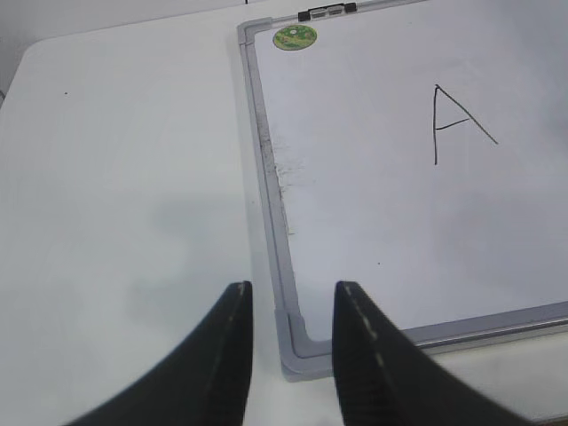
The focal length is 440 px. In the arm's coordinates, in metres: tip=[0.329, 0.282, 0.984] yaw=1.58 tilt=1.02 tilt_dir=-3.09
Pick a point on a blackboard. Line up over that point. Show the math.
Blackboard: pixel (293, 354)
Going straight down, the gripper lands: below the image
Error right in the image: about -0.009 m
Error up in the image: about 0.049 m
Image right, in the arm's axes = (cos(yaw), sin(yaw)) = (cos(1.58), sin(1.58)) = (-0.009, 1.000)
Image up, in the arm's axes = (-sin(yaw), cos(yaw)) = (-1.000, -0.009)
Move = error right * image right + error up * image up = -0.009 * (-0.009, 1.000) + 0.049 * (-1.000, -0.009) = (-0.049, -0.009) m
Goal = tip + move = (0.329, 0.282) + (-0.049, -0.009) = (0.280, 0.273) m
Distance to move = sqrt((-0.049)^2 + (-0.009)^2) = 0.050 m
Lined up before moving (within 0.02 m)? 0.050 >= 0.02, so no
